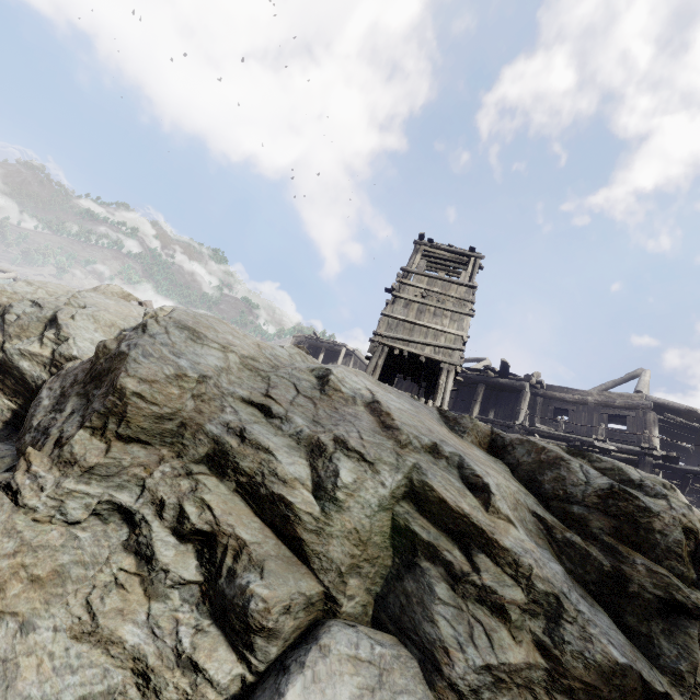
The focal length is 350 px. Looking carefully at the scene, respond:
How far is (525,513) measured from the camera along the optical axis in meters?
6.10

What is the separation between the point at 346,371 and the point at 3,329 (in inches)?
347

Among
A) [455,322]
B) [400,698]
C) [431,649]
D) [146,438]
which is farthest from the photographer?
[455,322]

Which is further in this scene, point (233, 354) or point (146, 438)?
point (233, 354)

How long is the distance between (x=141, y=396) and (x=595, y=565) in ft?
24.1

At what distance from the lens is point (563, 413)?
20.6 m

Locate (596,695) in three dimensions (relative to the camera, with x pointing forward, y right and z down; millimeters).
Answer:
(4505, 3182, 4458)

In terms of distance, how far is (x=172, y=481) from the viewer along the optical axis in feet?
15.0

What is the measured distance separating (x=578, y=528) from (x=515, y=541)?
2.29 metres

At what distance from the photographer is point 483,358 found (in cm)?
2701

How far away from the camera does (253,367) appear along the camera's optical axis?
253 inches

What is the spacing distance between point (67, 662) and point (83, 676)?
0.68 feet

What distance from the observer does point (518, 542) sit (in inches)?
191

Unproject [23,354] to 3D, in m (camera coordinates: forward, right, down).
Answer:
(7.58, -7.04, 0.10)

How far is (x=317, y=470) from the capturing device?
500 cm

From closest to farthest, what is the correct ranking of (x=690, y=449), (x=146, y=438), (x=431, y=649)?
1. (x=431, y=649)
2. (x=146, y=438)
3. (x=690, y=449)

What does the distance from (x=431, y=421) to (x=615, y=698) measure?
4449mm

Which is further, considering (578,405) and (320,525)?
(578,405)

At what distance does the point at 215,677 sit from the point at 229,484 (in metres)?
1.93

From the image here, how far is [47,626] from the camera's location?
3438 mm

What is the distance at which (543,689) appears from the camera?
14.4ft

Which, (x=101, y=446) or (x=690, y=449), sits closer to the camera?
(x=101, y=446)

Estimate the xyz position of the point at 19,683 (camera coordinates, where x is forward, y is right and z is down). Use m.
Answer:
(3.11, -2.94, 2.96)
